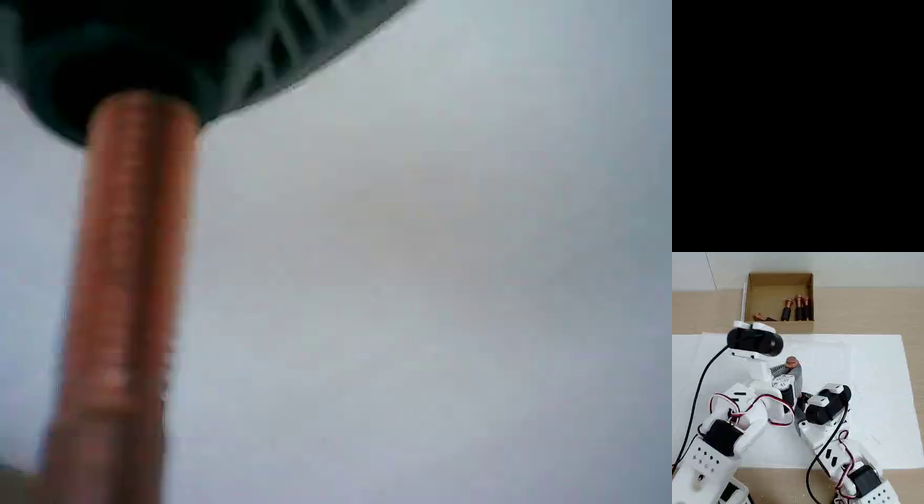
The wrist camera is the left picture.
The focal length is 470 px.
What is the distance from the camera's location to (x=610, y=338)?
0.762 feet

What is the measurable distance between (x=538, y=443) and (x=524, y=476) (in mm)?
17

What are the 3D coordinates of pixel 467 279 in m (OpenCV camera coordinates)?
(0.065, 0.014, 0.259)

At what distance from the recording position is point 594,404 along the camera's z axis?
0.210m

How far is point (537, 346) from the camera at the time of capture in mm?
235

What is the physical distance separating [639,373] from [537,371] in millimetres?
44

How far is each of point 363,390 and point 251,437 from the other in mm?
56

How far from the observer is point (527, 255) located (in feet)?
0.832

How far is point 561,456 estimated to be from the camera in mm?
196

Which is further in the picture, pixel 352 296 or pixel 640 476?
pixel 352 296

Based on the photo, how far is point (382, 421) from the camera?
21.8 cm

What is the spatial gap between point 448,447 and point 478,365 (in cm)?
4.4

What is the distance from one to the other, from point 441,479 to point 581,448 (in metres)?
0.059

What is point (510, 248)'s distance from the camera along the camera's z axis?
255mm

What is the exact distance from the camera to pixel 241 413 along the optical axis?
231 mm

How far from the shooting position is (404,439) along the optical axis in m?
0.211

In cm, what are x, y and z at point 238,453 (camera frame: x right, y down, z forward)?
(-5.0, 9.1, 21.6)

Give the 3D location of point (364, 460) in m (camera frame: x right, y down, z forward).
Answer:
(0.007, 0.090, 0.206)

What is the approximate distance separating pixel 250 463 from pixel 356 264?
11.4cm
